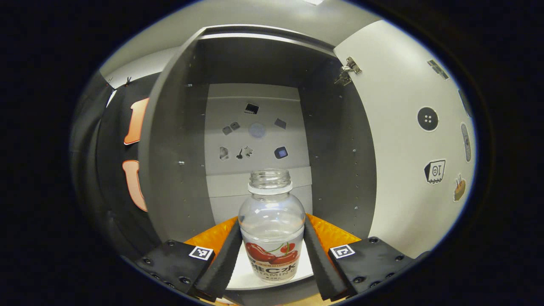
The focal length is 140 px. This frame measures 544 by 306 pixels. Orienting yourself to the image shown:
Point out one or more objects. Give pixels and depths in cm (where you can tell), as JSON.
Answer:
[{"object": "shelf", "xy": [246, 272]}, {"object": "bottle", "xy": [272, 225], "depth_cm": 9.7}, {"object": "open door", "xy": [408, 140]}, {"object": "cabinet", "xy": [178, 127]}]

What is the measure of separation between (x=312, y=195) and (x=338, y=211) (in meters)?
0.143

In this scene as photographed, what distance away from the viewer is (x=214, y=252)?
0.064m

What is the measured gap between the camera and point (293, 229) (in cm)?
9.8

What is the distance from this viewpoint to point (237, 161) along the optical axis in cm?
41.9

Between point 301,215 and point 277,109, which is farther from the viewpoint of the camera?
point 277,109

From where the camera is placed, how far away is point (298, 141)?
491mm

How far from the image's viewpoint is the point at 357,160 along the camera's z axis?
28.2 centimetres

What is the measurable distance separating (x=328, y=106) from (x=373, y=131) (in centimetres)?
18.2

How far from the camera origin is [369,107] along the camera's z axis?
0.220 m

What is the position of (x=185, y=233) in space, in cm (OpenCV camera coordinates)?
(-14.1, 14.1, 14.7)

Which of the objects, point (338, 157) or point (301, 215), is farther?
point (338, 157)

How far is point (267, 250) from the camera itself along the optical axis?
9.0 cm

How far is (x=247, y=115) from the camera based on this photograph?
1.498ft

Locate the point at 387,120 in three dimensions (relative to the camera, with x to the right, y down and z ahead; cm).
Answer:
(21.3, -7.6, 18.3)

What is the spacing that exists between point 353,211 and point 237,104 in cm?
52.7

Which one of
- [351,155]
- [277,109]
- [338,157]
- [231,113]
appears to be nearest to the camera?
[351,155]

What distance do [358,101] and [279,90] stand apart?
0.344 m
